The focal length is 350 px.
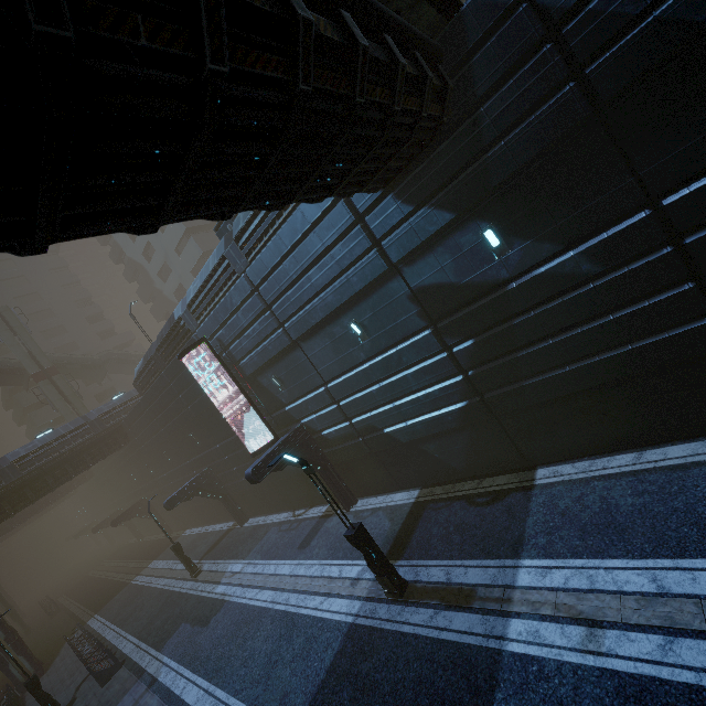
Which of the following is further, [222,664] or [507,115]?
[222,664]

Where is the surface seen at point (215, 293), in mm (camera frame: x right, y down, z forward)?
(-6742, -2897, 17328)

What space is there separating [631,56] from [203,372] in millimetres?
20932

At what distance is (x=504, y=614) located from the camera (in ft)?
27.0

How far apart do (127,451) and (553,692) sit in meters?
37.5

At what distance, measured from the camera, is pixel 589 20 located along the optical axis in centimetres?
692

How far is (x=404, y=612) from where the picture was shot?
32.8ft

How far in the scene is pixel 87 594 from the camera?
121 ft

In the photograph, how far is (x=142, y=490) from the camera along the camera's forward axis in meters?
36.8

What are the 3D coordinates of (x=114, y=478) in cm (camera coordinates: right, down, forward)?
(-2757, 1445, 4075)

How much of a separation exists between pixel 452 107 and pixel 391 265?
4399 millimetres

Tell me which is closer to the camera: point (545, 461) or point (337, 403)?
point (545, 461)

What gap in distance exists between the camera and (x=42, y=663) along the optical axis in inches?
994

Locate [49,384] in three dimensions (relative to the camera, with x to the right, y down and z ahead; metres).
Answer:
(-32.47, 3.36, 37.72)

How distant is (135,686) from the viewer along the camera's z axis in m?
15.3

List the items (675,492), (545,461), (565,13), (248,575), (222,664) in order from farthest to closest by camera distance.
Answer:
(248,575)
(222,664)
(545,461)
(675,492)
(565,13)

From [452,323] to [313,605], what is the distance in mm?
11133

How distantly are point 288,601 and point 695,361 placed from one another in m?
15.4

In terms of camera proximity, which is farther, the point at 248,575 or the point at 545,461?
the point at 248,575

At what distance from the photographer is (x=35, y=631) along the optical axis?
36219 mm

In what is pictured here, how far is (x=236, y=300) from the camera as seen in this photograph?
52.6 ft

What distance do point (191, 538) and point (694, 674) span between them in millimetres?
33944

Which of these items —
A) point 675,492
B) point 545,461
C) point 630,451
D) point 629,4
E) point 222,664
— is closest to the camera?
point 629,4
